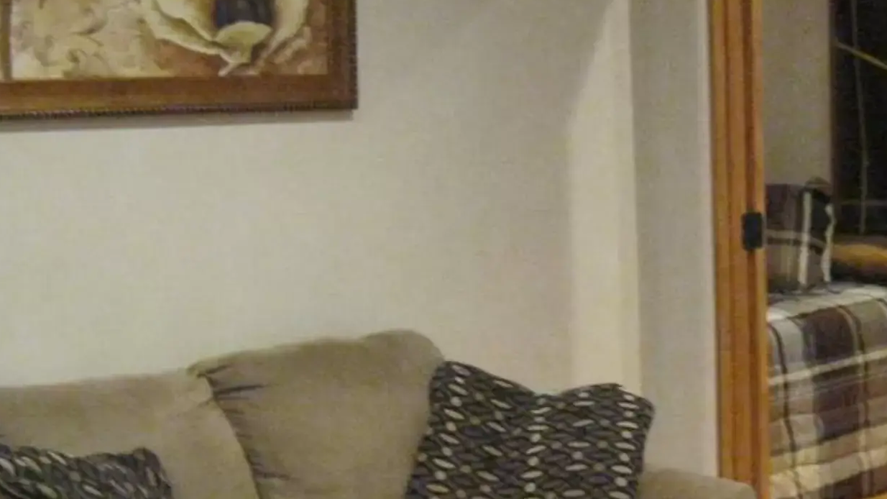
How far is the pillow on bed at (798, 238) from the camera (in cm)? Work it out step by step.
Endpoints: (797, 183), (800, 293)
Actual size ≈ 37.2 cm
Size in the image = √((800 - 797)² + (293 - 183)²) = 110 px
Focal length ≈ 2220 px
Depth = focal length · actual size / size in the image = 2220 · 37.2 / 110 = 750.8 cm
